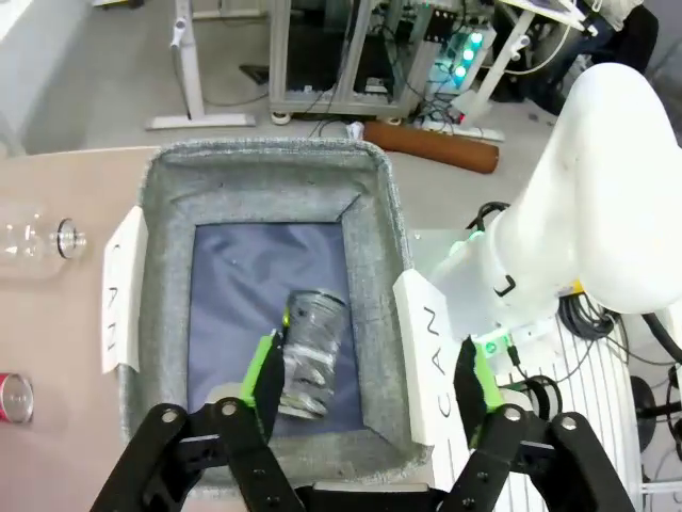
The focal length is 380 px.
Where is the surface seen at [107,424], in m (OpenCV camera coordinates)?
(-0.239, 0.146, 0.309)

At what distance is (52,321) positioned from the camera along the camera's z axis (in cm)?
34.1

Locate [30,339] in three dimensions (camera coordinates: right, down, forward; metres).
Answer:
(-0.359, 0.072, 0.324)

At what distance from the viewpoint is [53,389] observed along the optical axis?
12.13 inches

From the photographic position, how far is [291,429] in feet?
1.096

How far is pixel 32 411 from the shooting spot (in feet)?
0.956

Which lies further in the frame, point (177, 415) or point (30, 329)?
point (30, 329)

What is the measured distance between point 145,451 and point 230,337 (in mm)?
285

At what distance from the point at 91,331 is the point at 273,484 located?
377 millimetres

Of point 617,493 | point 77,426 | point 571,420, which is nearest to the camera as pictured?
point 617,493

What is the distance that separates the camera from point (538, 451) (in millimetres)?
88

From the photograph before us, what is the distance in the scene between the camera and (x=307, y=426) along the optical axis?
338 millimetres

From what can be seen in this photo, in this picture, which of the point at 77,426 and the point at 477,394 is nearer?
the point at 477,394

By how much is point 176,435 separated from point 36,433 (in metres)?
0.363

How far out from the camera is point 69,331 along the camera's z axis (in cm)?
34.1

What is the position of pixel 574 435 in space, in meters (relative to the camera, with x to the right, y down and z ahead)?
(0.061, 0.043, 0.086)

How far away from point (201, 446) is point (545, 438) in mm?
92

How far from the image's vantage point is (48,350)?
0.325 metres

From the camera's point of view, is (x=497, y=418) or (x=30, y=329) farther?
(x=30, y=329)

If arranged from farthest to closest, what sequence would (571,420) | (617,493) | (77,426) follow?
(77,426), (571,420), (617,493)

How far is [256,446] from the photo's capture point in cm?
8.6

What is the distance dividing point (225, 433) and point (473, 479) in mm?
62

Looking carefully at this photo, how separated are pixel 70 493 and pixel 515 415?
40.2 cm
